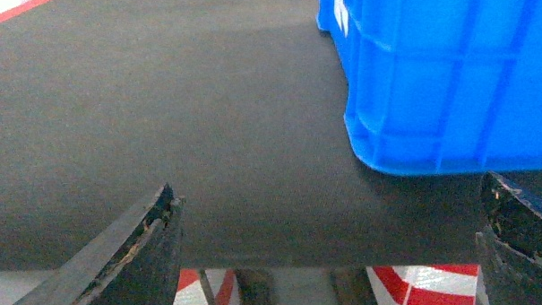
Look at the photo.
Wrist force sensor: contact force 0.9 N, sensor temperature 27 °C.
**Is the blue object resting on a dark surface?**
Yes, the blue object is resting on a dark surface.

**Does the box near x=458, y=29 appear on the left or right relative to the tool tip?**
Right.

**Would the hand remain short of the box near x=458, y=29 following a 4cm forward move along its axis?**
Yep.

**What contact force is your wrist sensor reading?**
My wrist sensor is reading a contact force of 0.9 N.

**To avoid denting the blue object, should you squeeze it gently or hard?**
Gently.

**on the wrist cam picture how far up or down is the box near x=458, y=29 from where the fingers aim
In centimetres, please.**
1.4cm up.

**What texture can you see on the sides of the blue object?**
Its sides have a pattern of fine, ribbed-looking lines.

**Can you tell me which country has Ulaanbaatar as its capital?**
Ulaanbaatar is the capital of Mongolia.

